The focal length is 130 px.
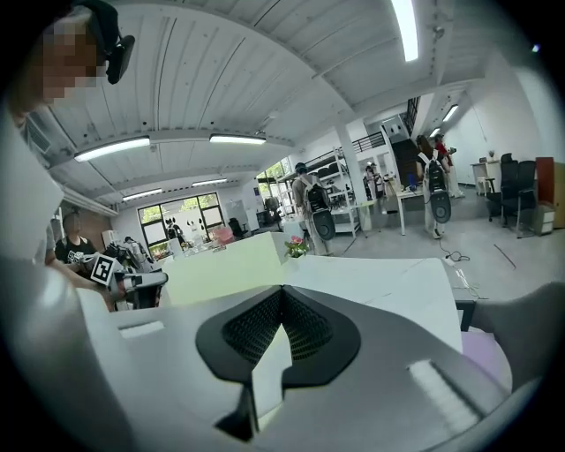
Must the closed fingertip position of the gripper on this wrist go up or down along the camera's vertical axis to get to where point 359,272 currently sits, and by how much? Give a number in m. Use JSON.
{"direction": "down", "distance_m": 0.146}

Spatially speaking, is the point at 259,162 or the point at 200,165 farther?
the point at 259,162

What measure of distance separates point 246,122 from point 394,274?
10.333ft

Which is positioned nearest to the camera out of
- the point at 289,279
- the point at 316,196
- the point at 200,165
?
the point at 289,279

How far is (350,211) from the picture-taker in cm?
262.9

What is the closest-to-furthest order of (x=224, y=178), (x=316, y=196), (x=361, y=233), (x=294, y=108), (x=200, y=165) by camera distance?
(x=316, y=196) < (x=294, y=108) < (x=361, y=233) < (x=200, y=165) < (x=224, y=178)

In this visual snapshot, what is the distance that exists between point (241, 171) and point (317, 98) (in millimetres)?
3387

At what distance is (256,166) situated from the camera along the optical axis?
486.0cm

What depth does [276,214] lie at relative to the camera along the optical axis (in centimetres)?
477.7

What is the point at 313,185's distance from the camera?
183.7 centimetres

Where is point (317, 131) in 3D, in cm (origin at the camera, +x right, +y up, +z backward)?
(90.8, 234.3, -310.0)

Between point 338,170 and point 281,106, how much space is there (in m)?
1.772

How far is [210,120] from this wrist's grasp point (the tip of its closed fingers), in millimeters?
2895

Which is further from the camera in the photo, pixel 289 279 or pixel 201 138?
pixel 201 138

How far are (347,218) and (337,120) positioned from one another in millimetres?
2562

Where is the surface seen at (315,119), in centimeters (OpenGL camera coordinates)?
(80.1, 248.3, -278.0)

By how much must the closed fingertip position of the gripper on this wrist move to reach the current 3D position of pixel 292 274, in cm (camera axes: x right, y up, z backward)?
(5.1, -19.4, -47.2)

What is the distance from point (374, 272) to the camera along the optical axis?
16.42 inches

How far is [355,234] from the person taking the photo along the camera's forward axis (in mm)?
2718

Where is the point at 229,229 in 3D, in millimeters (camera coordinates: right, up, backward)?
(-2150, -379, -5095)

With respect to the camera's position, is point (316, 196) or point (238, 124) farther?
point (238, 124)

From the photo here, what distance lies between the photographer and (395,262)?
416 mm

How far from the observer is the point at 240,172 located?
4557 mm

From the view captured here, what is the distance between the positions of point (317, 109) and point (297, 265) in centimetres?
322.0

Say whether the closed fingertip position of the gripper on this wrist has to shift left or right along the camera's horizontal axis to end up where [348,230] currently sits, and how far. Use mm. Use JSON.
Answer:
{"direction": "right", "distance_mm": 1485}

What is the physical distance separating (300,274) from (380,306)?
0.347 m

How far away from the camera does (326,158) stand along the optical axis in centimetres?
274.5
